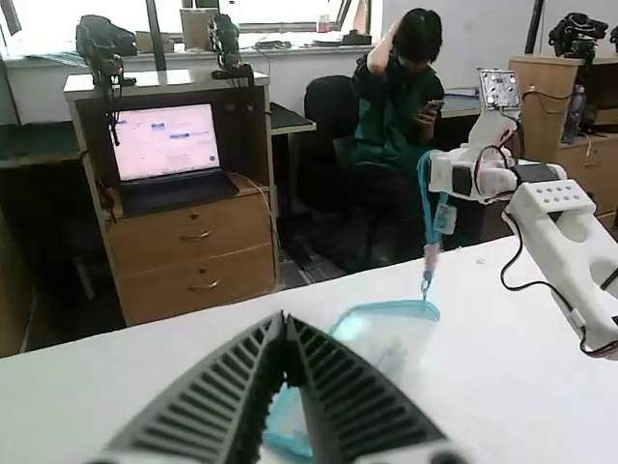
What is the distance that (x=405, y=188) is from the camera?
2085 millimetres

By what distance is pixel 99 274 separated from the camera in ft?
6.978

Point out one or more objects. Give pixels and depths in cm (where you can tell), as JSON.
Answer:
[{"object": "pouch", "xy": [391, 338], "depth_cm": 58.7}, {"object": "white table", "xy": [126, 378], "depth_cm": 54.4}, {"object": "black cable", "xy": [511, 287]}, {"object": "wooden drawer cabinet", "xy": [194, 266], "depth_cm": 154.1}, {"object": "blue strap", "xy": [434, 235]}, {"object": "laptop", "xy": [166, 145], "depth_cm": 158.6}]

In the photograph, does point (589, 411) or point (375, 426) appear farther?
point (589, 411)

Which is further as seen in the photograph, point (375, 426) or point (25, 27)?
point (25, 27)

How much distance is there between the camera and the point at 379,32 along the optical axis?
8.861 ft

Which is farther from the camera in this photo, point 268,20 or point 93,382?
point 268,20

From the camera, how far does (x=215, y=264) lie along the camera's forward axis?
1.572 m

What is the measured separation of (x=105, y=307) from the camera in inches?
81.37

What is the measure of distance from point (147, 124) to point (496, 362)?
1380mm

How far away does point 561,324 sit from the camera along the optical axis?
59.5 cm

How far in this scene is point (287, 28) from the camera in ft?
8.702

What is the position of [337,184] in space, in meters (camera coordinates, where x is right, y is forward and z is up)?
(0.165, 2.518, 0.280)

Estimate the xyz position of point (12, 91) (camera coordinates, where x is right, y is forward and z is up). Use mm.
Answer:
(-1412, 2073, 671)

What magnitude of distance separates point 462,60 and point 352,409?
3190 mm

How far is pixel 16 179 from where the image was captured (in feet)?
5.944

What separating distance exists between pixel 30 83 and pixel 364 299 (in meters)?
2.160

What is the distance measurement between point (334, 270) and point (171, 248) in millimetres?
1083
